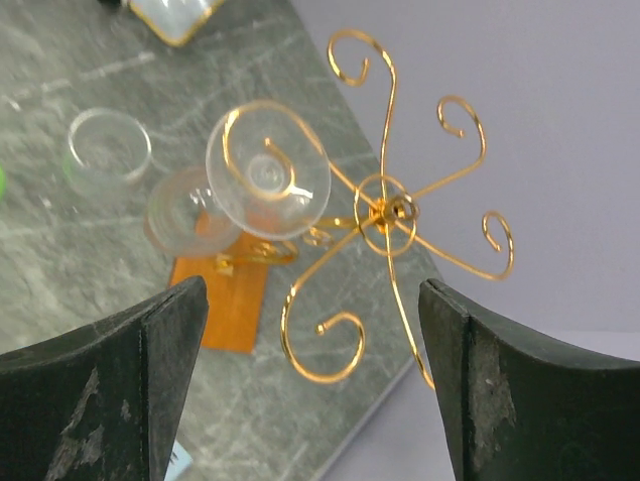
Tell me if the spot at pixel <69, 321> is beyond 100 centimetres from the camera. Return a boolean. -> false
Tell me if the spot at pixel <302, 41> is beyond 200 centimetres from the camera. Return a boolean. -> false
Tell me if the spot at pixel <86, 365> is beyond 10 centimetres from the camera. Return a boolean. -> false
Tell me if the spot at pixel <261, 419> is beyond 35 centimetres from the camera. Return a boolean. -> true
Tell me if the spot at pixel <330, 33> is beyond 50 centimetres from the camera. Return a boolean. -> true
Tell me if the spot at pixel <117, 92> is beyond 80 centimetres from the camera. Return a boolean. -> false
